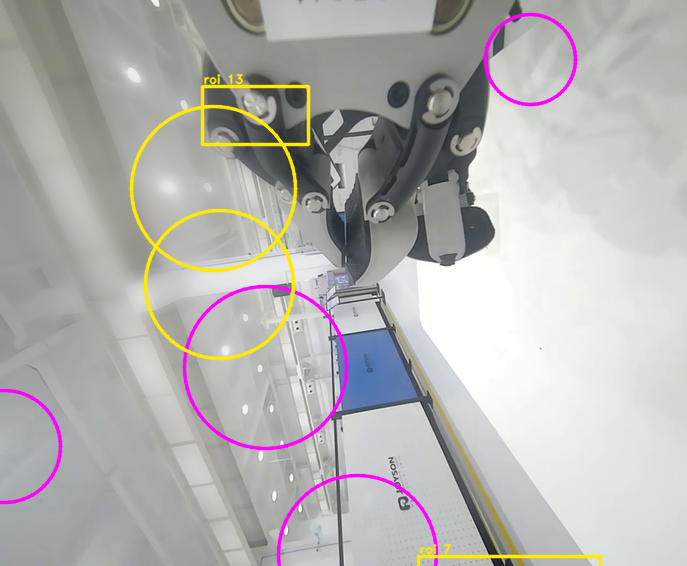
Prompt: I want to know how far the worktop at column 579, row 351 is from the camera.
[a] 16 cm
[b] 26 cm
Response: [b] 26 cm

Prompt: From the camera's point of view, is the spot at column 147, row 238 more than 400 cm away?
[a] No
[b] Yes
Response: [a] No

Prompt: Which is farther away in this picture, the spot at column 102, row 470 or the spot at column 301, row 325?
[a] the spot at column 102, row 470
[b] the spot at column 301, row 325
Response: [b] the spot at column 301, row 325

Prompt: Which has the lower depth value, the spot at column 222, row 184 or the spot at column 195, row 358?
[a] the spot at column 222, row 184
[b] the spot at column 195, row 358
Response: [b] the spot at column 195, row 358

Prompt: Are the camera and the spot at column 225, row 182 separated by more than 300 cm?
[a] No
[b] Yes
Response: [b] Yes

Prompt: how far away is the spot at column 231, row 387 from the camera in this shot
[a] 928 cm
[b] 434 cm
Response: [b] 434 cm

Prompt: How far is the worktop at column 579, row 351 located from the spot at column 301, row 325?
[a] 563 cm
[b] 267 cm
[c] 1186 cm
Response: [a] 563 cm

